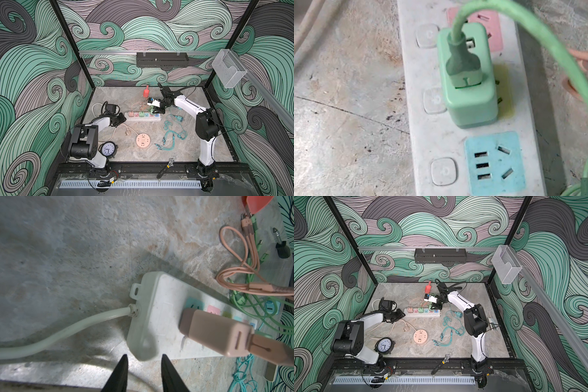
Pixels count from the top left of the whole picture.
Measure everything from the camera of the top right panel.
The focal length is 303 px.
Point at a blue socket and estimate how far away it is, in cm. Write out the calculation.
Location: (492, 165)
Edge pixels: (467, 168), (522, 160)
Size in the image = √((522 - 467)² + (168 - 160)²) = 56 px
Real size ≈ 3.3 cm
Distance = focal length · real size / size in the image = 303 · 3.3 / 56 = 17.9 cm
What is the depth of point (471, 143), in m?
0.185
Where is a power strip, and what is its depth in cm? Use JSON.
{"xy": [437, 136], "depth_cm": 18.7}
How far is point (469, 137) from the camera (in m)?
0.186
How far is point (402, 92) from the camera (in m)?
0.224
